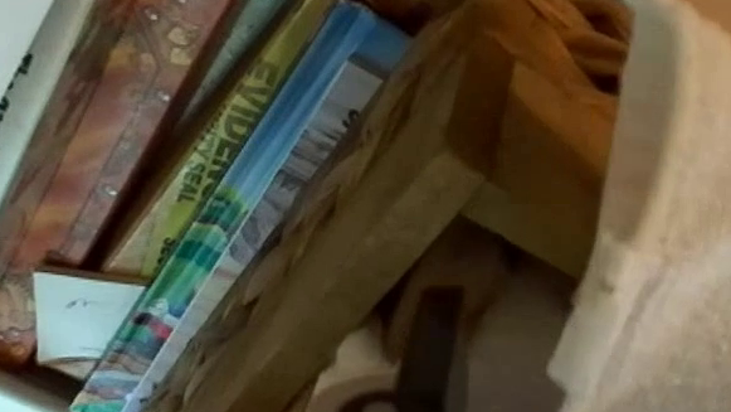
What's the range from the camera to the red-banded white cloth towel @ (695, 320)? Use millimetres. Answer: Approximately 140 millimetres.
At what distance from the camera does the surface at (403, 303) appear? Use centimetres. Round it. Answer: It's 20 centimetres away.
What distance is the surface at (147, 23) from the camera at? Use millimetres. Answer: I'd estimate 318 millimetres.
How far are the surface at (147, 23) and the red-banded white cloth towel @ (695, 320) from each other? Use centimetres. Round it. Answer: Best guess: 23 centimetres.
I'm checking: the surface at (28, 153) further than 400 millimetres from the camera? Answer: nope
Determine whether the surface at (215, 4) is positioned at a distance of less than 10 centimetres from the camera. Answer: nope
